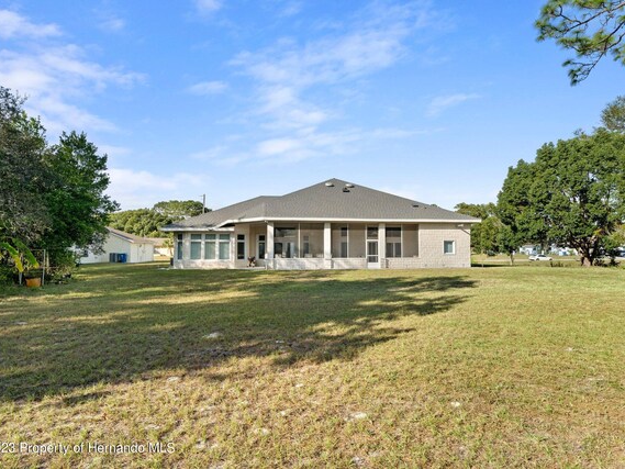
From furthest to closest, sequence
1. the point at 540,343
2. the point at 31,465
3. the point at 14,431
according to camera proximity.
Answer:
the point at 540,343
the point at 14,431
the point at 31,465

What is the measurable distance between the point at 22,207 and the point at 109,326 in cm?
632

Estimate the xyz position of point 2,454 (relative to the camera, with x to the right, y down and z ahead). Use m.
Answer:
(-2.44, 1.73, 3.22)

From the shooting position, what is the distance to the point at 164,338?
7004 mm

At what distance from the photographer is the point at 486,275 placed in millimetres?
21029

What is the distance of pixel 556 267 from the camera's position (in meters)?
27.6

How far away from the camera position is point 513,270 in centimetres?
2422

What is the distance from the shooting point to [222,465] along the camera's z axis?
2.98m

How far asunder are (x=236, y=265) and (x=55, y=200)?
49.0 feet

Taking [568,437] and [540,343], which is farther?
[540,343]

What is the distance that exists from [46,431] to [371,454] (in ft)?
9.35

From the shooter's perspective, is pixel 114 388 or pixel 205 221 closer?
pixel 114 388

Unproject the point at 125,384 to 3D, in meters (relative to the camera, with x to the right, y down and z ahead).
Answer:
(-2.18, 1.77, 4.74)

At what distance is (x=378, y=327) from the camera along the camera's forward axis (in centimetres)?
793

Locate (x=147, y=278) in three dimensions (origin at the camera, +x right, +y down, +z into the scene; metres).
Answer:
(-8.41, 2.25, 20.65)

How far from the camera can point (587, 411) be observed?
3834mm

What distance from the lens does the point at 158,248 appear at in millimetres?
75301

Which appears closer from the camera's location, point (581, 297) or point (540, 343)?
point (540, 343)

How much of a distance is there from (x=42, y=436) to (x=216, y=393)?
1.58 m

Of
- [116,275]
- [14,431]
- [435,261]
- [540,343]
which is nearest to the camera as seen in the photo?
[14,431]

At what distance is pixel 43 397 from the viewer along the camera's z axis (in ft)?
14.5

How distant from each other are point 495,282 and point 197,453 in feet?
53.5

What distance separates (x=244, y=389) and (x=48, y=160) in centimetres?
1817
